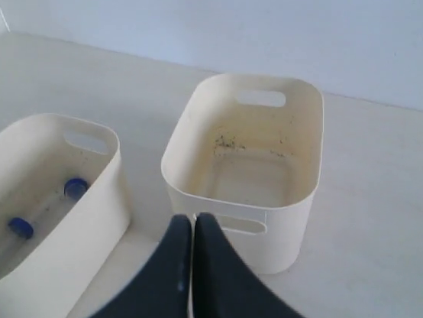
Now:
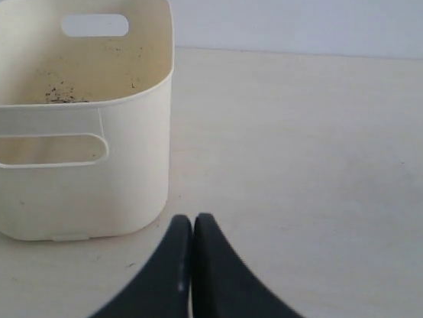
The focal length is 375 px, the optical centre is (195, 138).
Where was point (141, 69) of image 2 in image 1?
[291, 131]
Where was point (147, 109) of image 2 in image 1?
[296, 210]
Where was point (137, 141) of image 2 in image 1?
[286, 226]
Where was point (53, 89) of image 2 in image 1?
[221, 136]
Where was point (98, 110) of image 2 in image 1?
[265, 212]
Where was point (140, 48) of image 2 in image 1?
[293, 118]
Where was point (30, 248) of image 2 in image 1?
hidden
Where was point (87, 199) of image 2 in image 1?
[246, 250]
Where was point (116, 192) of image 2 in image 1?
[266, 250]
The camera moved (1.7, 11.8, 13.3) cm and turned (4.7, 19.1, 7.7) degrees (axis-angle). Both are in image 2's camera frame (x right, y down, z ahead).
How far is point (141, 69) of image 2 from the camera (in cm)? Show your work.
Match in image 1: (291, 131)
Lens distortion: small
Without the rotation = (291, 131) rotated by (-4.7, -19.1, -7.7) degrees = (165, 158)
Shift in y = 158 − 69 = 89 px
Pixels from centre = 158 − 138 = 20 px
Depth = (focal length × move down − pixels from centre × move ahead) / shift = (375 × 11.8 − 20 × 13.3) / 89 = (4425 − 266) / 89 = 4159 / 89 = 46.7 cm
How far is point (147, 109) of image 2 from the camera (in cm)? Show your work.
Match in image 1: (296, 210)
Lens distortion: small
Without the rotation = (296, 210) rotated by (-4.7, -19.1, -7.7) degrees = (180, 234)
Shift in y = 234 − 109 = 125 px
Pixels from centre = 234 − 138 = 96 px
Depth = (focal length × move down − pixels from centre × move ahead) / shift = (375 × 11.8 − 96 × 13.3) / 125 = (4425 − 1276.8) / 125 = 3148.2 / 125 = 25.2 cm
